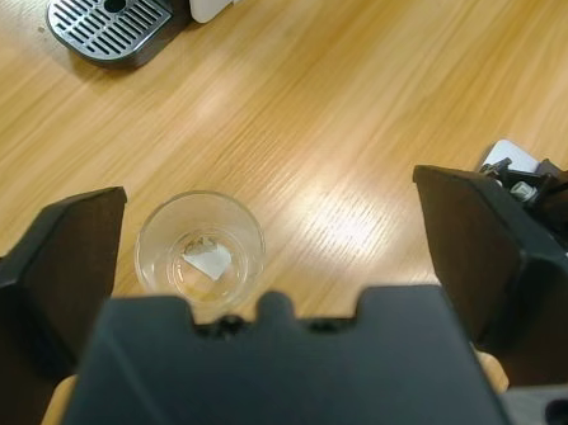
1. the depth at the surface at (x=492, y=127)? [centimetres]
36.3 centimetres.
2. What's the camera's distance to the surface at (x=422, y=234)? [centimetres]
32.3 centimetres.
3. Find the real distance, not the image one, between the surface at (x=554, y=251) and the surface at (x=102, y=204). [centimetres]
10.8 centimetres.
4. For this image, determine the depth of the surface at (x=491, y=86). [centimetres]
37.5 centimetres.
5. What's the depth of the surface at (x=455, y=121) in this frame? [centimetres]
35.8 centimetres.
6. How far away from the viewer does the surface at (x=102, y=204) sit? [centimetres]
10.4 centimetres.
